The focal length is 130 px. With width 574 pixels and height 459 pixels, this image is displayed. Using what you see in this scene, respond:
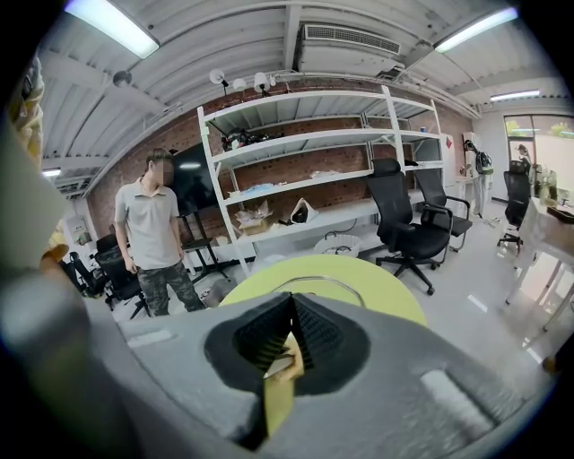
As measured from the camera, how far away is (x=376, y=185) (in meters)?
1.147

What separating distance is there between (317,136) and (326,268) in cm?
116.4

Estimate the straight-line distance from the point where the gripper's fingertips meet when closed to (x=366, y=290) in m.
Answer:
0.369

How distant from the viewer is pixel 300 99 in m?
1.068

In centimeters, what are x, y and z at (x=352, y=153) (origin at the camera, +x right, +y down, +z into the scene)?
(95.8, -110.6, 181.4)

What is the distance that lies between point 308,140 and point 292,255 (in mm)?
1328

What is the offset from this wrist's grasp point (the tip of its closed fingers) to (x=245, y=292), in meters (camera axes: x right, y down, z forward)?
(-0.158, 0.194, 0.357)

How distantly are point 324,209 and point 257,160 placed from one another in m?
1.138

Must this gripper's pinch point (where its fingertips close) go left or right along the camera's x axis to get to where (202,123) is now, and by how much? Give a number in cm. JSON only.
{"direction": "left", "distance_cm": 83.6}

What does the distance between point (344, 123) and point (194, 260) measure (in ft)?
10.831

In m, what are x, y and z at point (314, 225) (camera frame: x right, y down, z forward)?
(0.254, -0.011, 1.387)

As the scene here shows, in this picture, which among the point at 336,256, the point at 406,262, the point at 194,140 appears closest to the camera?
the point at 336,256

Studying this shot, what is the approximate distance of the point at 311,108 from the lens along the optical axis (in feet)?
4.255

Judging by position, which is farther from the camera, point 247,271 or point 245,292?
point 247,271

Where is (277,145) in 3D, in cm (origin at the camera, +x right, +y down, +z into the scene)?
(-11.4, -76.0, 116.5)

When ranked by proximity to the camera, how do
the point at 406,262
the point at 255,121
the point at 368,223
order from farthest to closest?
the point at 368,223 → the point at 255,121 → the point at 406,262

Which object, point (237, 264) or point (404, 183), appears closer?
point (404, 183)

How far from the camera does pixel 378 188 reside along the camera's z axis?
1146 millimetres

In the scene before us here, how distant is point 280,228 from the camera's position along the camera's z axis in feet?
4.820

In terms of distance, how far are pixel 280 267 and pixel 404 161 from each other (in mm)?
2083

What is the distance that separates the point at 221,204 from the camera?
4.120 ft

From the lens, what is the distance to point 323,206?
6.634 feet

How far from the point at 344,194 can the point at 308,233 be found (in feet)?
2.698

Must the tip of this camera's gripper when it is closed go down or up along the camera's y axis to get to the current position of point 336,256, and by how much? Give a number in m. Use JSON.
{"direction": "down", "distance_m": 0.077}

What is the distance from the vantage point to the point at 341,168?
6.127 ft

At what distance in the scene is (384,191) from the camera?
114.9cm
